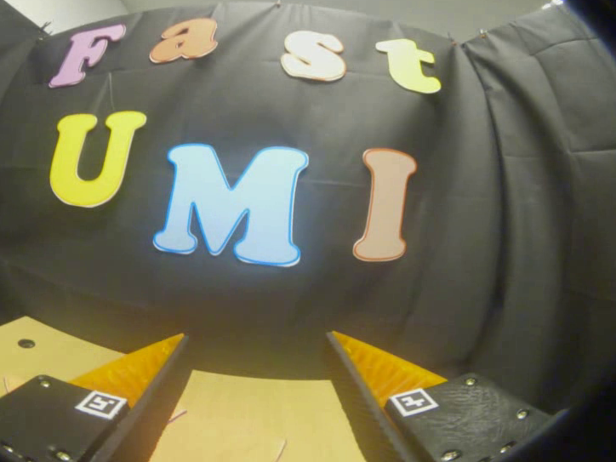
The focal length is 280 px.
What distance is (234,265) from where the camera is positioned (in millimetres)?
624

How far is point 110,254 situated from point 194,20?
1.04 m

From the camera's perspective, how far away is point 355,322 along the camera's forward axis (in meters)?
0.68

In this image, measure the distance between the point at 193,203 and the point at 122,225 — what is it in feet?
0.67

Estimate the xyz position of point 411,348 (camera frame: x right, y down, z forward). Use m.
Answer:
(0.321, 0.389, 0.701)

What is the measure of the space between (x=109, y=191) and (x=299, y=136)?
20.98 inches

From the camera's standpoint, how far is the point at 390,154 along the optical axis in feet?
2.33

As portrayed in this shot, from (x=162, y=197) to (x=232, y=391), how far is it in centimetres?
57.9

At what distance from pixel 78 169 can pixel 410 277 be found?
0.99 meters

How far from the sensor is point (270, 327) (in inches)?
25.16

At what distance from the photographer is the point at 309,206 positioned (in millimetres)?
658

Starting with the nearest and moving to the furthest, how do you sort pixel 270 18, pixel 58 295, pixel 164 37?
pixel 58 295 → pixel 164 37 → pixel 270 18

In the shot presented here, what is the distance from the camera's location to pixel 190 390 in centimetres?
50.0

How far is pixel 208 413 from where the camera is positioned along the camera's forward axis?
1.402ft

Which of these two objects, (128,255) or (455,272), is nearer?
(128,255)

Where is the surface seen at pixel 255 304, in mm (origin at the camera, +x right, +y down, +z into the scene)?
(-121, 202, 631)

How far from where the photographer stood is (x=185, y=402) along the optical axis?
44.5 centimetres

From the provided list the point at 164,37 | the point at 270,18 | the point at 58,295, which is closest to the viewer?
the point at 58,295

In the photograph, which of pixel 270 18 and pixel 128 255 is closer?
pixel 128 255

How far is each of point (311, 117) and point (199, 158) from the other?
33.0 cm

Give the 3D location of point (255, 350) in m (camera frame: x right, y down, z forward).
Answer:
(-0.121, 0.352, 0.632)

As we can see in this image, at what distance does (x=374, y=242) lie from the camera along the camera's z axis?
2.230 ft

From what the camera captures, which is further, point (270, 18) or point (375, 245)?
point (270, 18)
